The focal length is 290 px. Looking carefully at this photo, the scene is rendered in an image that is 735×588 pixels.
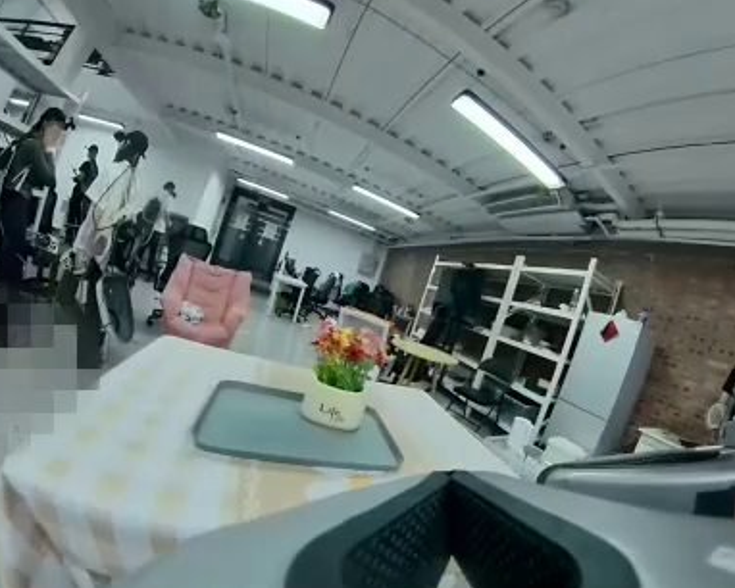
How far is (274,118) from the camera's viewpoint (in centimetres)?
387.0

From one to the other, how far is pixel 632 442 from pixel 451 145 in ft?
11.790

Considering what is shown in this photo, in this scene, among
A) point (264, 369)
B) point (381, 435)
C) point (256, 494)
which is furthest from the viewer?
point (264, 369)

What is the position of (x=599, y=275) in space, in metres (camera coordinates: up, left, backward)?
(0.227, -2.065, -2.103)

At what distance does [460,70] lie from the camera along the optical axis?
190.5 cm

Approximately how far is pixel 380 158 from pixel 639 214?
338.7cm

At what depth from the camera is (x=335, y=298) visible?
563.2 cm

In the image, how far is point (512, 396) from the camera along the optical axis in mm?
2568

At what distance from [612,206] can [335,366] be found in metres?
3.167

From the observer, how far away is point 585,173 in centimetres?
227.0

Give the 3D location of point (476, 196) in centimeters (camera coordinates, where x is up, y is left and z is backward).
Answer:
(135.5, -141.3, -368.9)

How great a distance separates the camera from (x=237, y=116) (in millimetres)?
3971

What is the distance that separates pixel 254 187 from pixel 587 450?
6490mm

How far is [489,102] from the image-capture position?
2101 mm

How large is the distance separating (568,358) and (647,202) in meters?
1.850

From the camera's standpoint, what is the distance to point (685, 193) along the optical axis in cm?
157.6

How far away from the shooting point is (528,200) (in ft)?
10.002

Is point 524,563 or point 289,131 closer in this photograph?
point 524,563

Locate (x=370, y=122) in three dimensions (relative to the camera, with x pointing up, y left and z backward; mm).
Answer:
(1985, 38, -3206)

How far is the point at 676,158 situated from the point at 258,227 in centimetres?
620.7

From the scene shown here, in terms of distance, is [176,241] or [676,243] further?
[176,241]

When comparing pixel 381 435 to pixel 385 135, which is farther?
pixel 385 135

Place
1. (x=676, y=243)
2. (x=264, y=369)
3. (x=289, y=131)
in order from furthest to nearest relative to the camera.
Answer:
(x=289, y=131) → (x=676, y=243) → (x=264, y=369)
